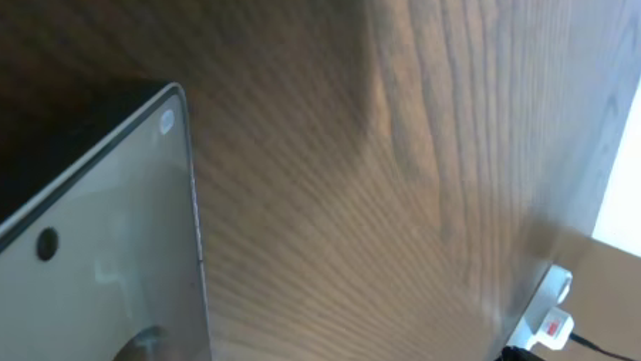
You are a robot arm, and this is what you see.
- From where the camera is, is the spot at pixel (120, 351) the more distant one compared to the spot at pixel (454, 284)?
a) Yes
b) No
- b) No
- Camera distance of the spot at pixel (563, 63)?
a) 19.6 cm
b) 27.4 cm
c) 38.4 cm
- b) 27.4 cm
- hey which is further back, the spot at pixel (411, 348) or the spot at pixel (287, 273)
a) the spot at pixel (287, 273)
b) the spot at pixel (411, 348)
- b) the spot at pixel (411, 348)
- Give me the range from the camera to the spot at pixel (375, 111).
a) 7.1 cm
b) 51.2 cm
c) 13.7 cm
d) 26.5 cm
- c) 13.7 cm
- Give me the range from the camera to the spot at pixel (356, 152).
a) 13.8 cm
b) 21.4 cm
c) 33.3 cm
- a) 13.8 cm
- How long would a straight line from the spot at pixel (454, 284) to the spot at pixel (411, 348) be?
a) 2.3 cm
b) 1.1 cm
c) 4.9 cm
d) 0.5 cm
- c) 4.9 cm
